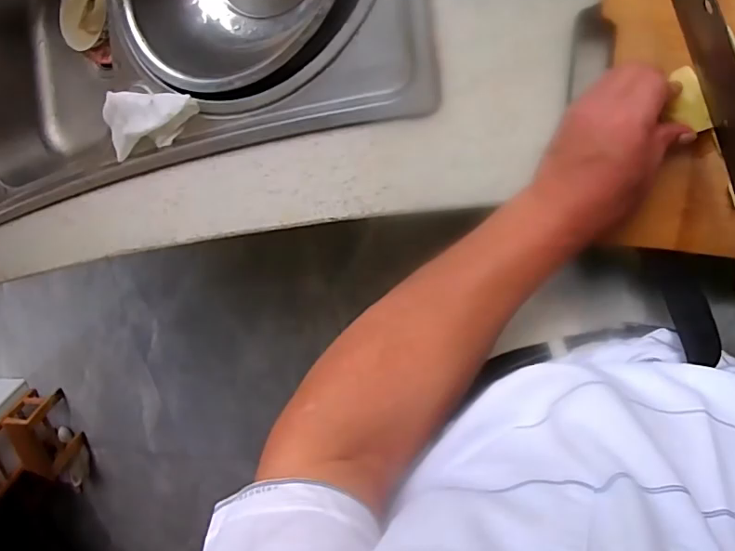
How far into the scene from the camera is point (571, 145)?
352 millimetres

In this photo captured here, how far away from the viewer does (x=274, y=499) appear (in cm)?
27.2

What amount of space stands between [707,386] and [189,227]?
0.528 m

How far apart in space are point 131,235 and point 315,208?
25.8 cm

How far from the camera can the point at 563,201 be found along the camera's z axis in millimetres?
356

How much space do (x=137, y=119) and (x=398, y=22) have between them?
29.8 cm

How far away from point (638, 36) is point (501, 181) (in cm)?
17.4

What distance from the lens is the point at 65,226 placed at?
69.9cm

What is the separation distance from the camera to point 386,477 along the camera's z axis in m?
0.334

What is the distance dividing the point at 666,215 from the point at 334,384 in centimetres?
29.3

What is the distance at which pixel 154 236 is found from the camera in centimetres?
63.1

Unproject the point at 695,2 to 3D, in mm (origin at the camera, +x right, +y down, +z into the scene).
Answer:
(189, -183, 290)

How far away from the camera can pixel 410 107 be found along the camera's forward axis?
47.8 cm

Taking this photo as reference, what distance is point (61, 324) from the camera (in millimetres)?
1897

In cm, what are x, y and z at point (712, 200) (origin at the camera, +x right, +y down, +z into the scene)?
(27.1, -6.8, 39.8)

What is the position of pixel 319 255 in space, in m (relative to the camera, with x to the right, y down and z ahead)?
(-0.123, -0.050, 1.463)

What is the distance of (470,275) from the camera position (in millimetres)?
354
